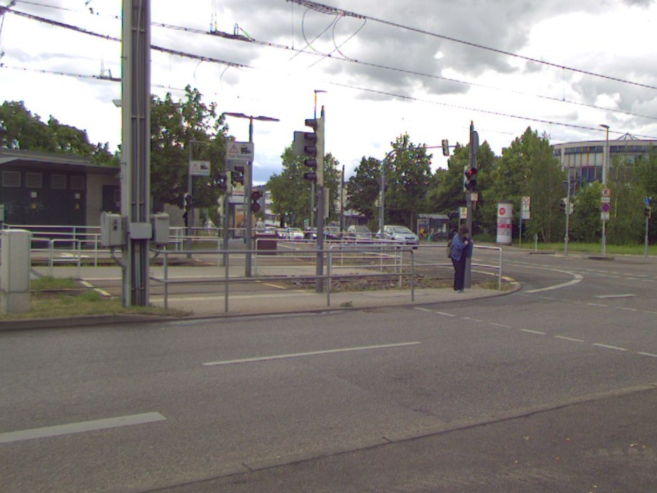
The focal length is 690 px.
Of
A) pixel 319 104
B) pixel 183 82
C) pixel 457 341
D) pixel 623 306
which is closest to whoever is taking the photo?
pixel 457 341

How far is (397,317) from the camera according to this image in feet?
35.0

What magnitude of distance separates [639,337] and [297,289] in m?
7.36

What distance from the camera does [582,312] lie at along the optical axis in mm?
11845

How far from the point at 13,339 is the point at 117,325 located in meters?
1.39

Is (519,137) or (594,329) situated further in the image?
(519,137)

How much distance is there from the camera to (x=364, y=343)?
27.6ft

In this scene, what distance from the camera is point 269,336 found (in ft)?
29.3

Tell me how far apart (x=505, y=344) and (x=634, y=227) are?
52.5 metres

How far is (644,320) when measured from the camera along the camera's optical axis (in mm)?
10933

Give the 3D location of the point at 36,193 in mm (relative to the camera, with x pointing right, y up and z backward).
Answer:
(-12245, 2157, -29503)

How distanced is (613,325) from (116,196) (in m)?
7.97

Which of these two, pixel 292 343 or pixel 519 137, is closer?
pixel 292 343

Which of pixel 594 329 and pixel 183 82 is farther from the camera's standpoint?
pixel 183 82

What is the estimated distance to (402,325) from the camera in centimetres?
1008

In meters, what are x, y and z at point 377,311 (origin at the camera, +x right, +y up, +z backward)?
(0.83, -1.04, -11.57)

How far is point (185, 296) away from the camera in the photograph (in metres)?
13.1

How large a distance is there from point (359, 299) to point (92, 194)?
23606 mm

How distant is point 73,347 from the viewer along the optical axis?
26.4 feet

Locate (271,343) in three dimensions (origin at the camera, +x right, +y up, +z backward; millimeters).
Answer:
(-686, -1131, -8402)

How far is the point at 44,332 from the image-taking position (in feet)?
29.4

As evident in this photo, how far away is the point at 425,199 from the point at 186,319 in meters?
67.2

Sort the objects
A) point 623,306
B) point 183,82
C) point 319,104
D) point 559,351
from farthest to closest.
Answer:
point 183,82 → point 319,104 → point 623,306 → point 559,351
